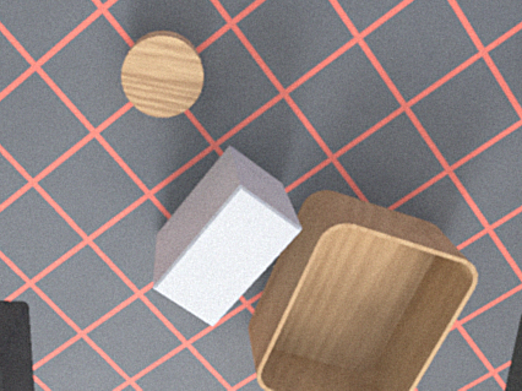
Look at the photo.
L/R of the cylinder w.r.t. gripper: Left
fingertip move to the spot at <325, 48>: Right 6.3 cm / up 2.5 cm / forward 23.9 cm
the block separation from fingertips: 19.1 cm
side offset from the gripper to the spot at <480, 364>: Right 18.5 cm
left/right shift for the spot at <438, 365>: Right 15.6 cm
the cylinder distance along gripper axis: 21.9 cm
